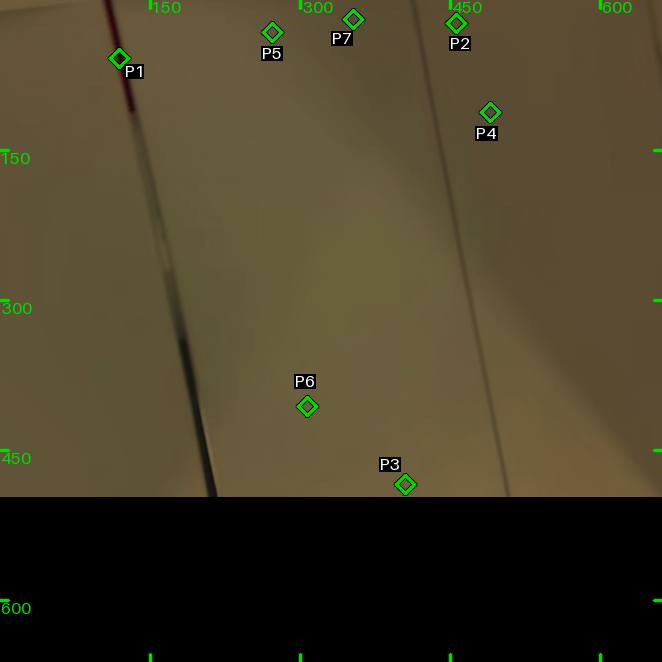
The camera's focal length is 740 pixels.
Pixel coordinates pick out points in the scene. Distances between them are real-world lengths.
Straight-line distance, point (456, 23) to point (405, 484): 0.512 metres.
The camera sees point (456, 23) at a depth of 0.848 metres.
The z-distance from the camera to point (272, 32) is 0.793 metres.
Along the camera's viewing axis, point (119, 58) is 0.744 metres out.
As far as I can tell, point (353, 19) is 0.820 metres from the camera.
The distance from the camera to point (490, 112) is 0.849 metres.
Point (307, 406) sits 0.762 metres from the camera.
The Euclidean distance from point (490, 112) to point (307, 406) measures 0.391 metres.
